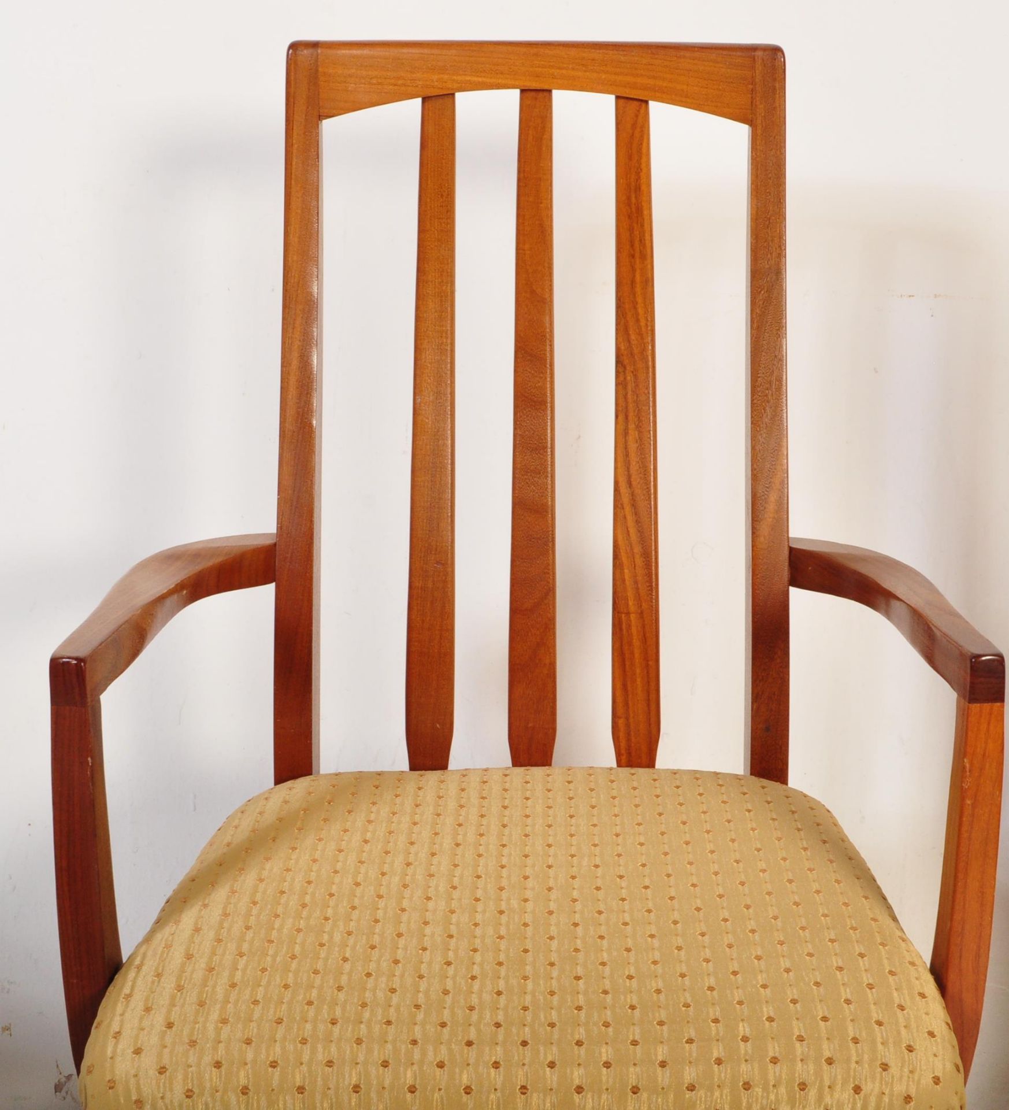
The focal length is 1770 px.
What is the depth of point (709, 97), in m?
1.35
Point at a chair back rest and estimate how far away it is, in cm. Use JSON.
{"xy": [435, 392], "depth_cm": 137.0}
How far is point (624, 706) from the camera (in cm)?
138.5
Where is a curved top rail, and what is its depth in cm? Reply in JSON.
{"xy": [537, 69], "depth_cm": 135.8}
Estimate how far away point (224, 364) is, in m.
1.63
